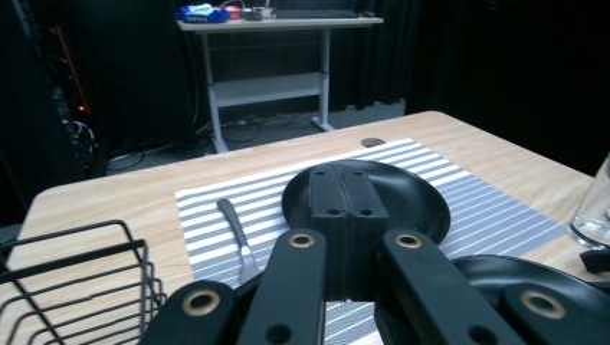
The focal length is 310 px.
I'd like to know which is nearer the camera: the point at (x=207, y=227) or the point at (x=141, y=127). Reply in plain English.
The point at (x=207, y=227) is the nearer one.

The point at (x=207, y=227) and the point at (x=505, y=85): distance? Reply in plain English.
approx 4.8 feet

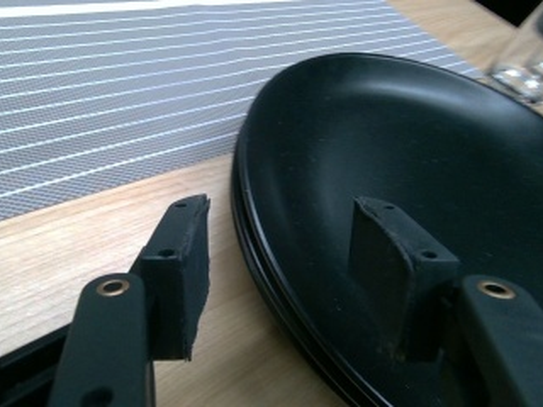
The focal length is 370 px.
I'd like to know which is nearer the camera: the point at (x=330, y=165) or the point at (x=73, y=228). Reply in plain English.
The point at (x=73, y=228) is the nearer one.

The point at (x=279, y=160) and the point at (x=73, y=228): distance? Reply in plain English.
approx 0.3 feet

